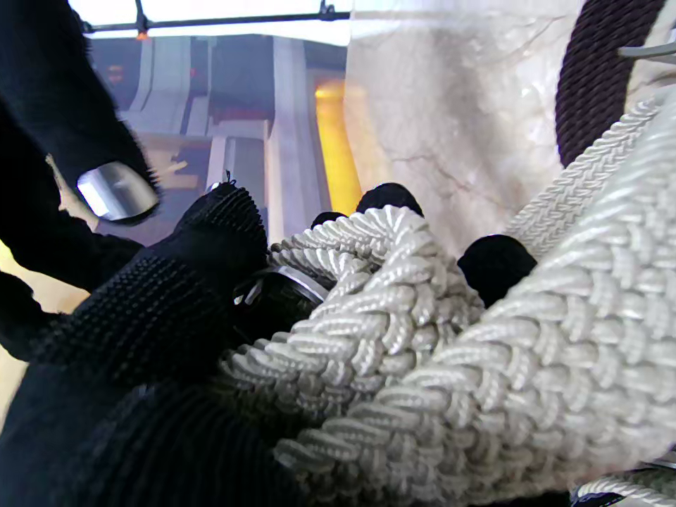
**Question:** what is distance of pixel (400,144) to the camera
Give it in inches.
**Answer:** 19.4 inches

**Question:** distance camera pixel (205,70)
Give it in inches.
**Answer:** 34.6 inches

**Question:** what depth is pixel (494,96) at
Give it in inches.
**Answer:** 11.2 inches

**Question:** Can you estimate how far pixel (481,140) is from pixel (101,70)? Give it in inches.
**Answer:** 34.7 inches

**Question:** Depth check: which is nearer the camera, pixel (163,148) or pixel (101,70)?
**Answer:** pixel (163,148)

**Question:** Along the viewing direction, how far away is pixel (333,201)? Give it in inches.
**Answer:** 27.0 inches

**Question:** what is distance of pixel (481,140) to the camera
Give it in inches.
**Answer:** 11.9 inches

